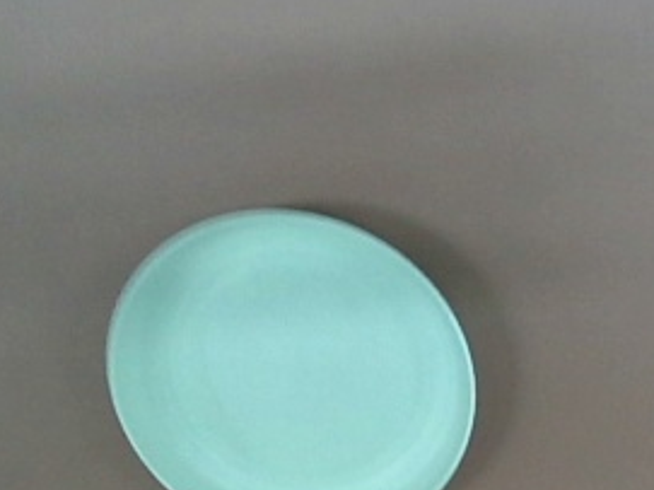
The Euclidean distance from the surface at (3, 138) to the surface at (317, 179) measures 18.5 cm.
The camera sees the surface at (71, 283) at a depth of 60.7 cm.
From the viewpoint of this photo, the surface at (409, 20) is 51.1 cm away.
